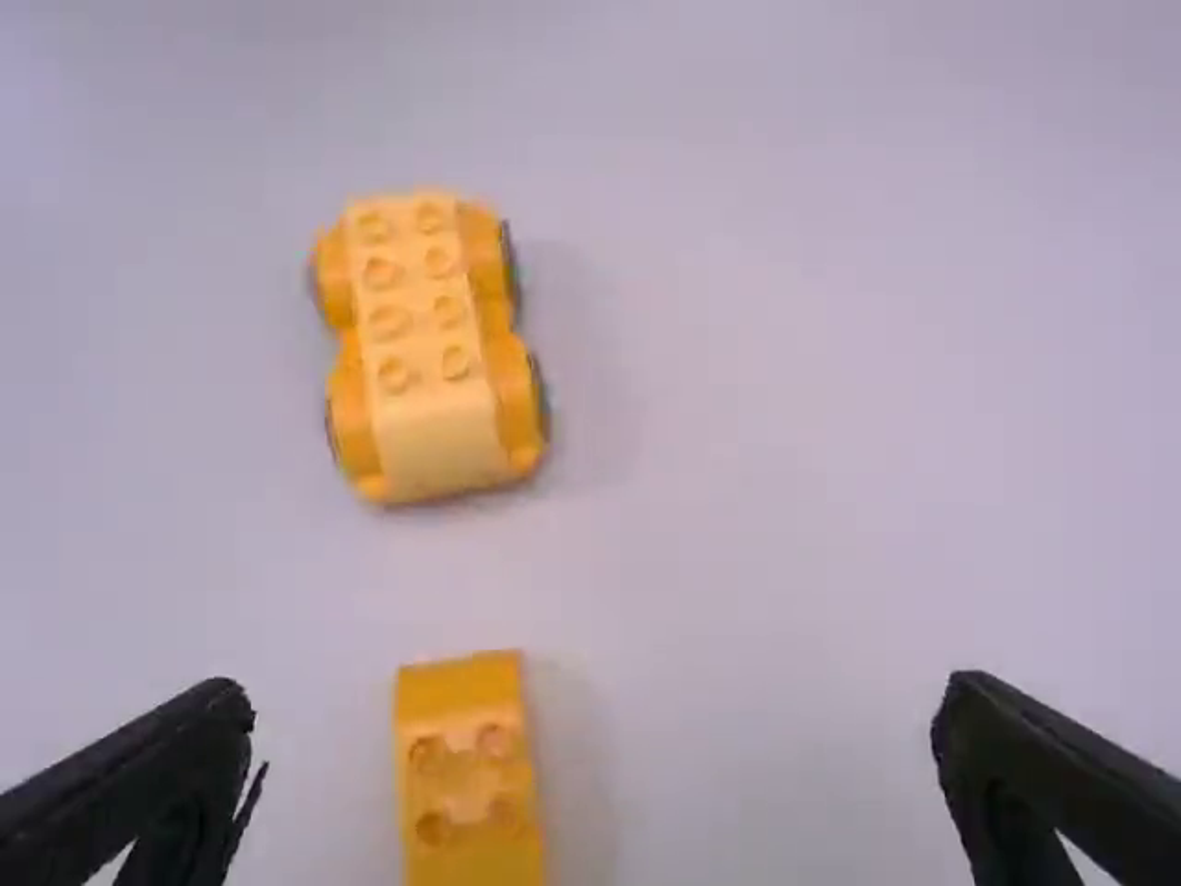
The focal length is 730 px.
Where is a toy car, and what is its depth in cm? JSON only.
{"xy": [429, 340], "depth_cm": 19.8}
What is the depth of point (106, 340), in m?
0.238
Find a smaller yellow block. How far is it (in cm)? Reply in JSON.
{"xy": [467, 768], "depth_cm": 15.9}
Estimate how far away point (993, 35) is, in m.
0.316
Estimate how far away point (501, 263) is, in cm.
21.4
